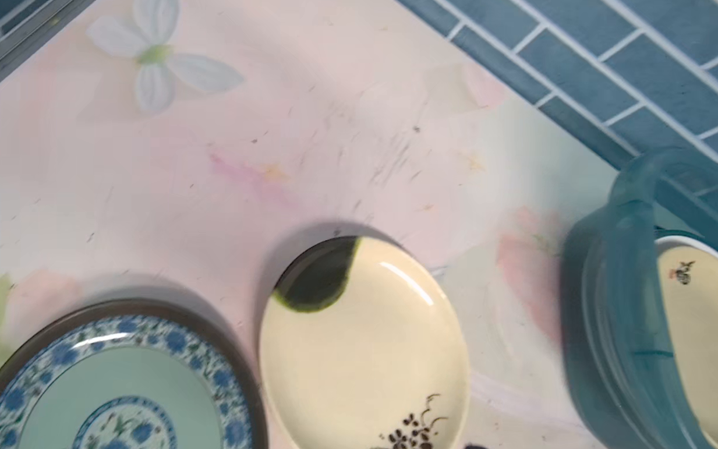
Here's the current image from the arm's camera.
Point [701, 110] lies at roughly 0.464 m from the camera.
In this image, the depth of point [528, 443] is roughly 0.328 m.
Point [50, 401] has a depth from the camera of 0.176 m.
The depth of point [227, 386] is 0.222 m.
Point [47, 359] lies at roughly 0.181 m from the camera.
Point [50, 401] and point [155, 184] are 0.137 m apart.
